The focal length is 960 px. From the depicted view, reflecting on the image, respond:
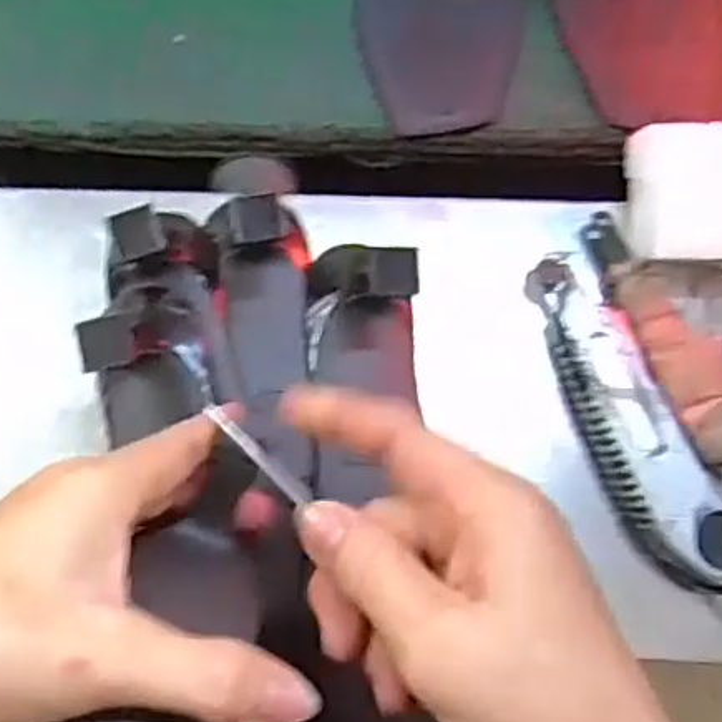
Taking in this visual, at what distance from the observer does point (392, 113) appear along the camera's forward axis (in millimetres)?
467

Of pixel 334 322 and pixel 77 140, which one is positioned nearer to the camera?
pixel 334 322

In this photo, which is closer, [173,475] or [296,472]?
[173,475]

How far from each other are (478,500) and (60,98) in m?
0.308

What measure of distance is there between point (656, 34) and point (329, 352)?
0.787 ft

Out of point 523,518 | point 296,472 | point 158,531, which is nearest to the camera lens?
point 523,518

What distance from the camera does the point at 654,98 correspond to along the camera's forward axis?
1.585 ft

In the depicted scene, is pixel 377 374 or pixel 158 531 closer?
pixel 158 531

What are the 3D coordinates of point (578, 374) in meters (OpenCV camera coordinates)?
(0.090, 0.006, 0.416)

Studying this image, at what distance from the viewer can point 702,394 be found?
40.5 centimetres

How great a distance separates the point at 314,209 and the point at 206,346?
8.9cm

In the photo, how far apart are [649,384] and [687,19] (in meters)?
0.205

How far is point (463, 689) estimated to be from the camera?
0.863 ft

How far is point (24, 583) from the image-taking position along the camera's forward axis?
24.0cm

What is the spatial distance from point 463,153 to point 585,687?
0.899ft

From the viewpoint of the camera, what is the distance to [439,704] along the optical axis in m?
0.267

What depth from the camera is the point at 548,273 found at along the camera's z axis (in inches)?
16.99

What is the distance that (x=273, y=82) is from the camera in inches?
18.84

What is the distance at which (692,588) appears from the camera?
0.410 metres

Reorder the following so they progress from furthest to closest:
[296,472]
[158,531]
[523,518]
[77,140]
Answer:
[77,140]
[296,472]
[158,531]
[523,518]

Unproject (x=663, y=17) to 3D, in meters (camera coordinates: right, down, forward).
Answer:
(0.146, -0.168, 0.500)

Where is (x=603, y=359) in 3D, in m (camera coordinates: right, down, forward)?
(0.098, 0.000, 0.410)

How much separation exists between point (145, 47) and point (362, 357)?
207mm
